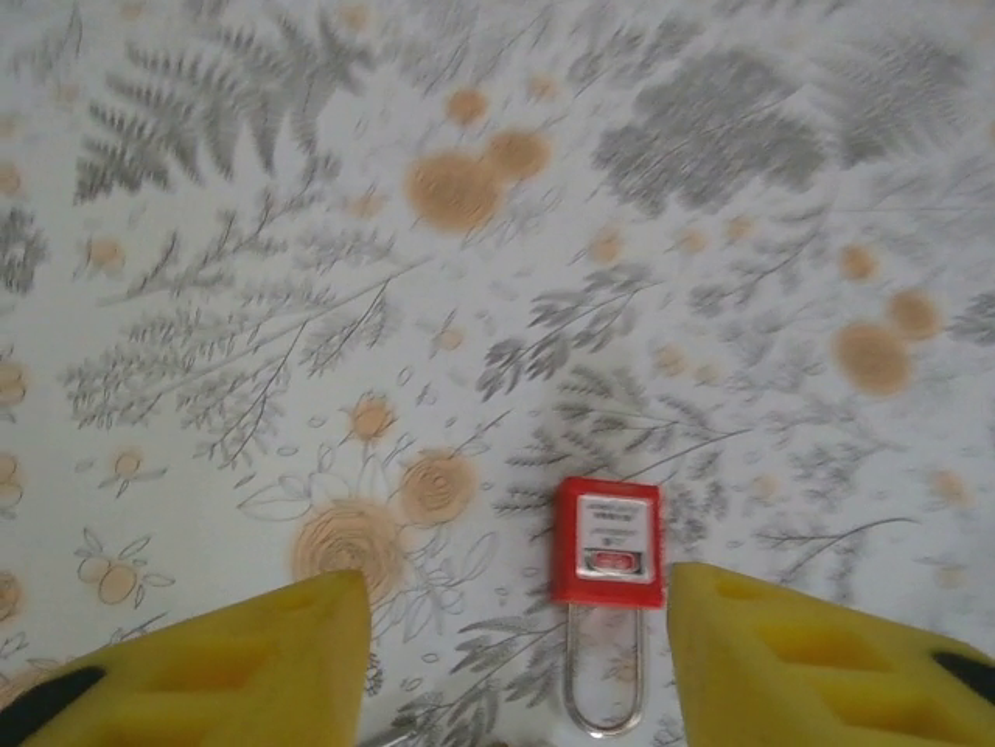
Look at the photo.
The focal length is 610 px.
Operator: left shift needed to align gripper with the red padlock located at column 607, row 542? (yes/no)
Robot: no
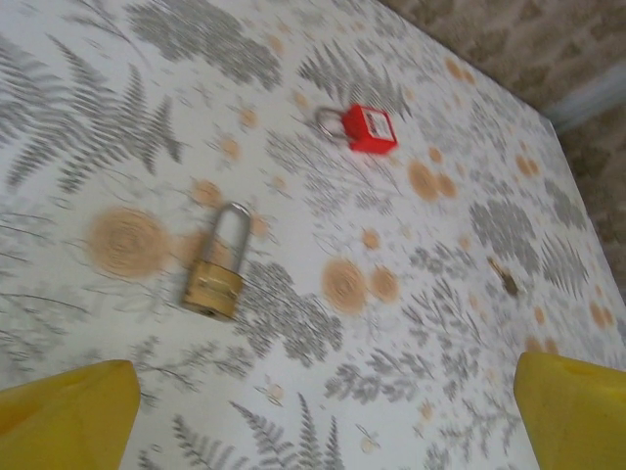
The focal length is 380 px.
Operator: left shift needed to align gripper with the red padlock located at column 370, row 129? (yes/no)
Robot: no
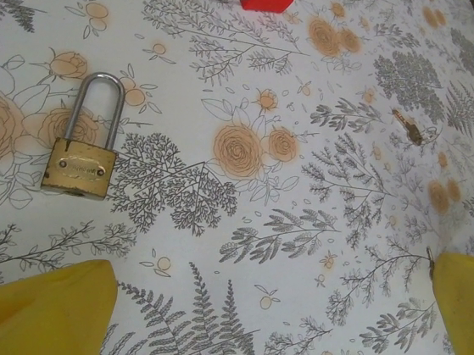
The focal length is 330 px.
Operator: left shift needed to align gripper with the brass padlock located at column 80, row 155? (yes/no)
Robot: yes
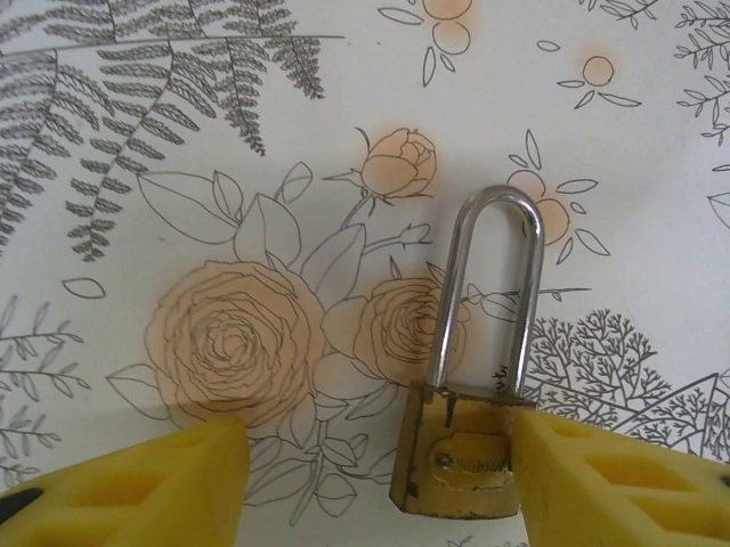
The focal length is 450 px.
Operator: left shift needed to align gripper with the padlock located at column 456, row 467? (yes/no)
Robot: no
